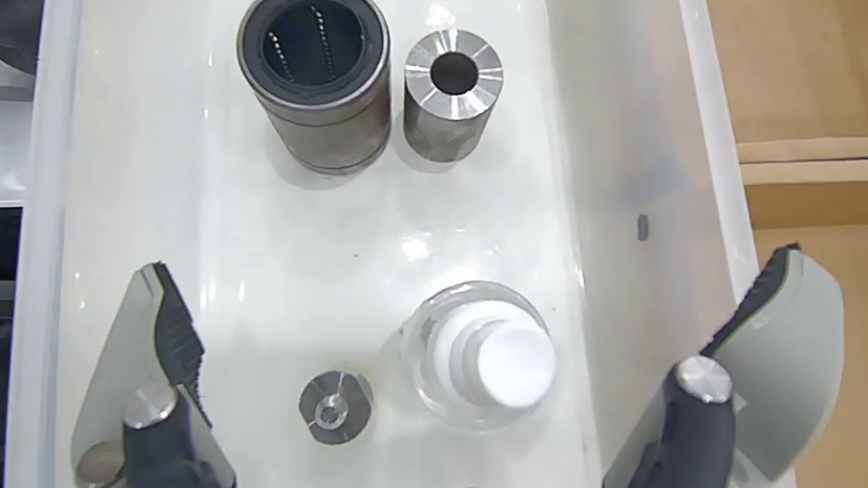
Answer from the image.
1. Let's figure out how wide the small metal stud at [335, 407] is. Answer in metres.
0.023 m.
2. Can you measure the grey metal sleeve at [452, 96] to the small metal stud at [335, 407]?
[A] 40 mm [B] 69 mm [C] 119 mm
[C]
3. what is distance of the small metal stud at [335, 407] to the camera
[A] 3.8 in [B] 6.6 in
[B]
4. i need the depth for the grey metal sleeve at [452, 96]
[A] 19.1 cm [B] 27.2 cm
[A]
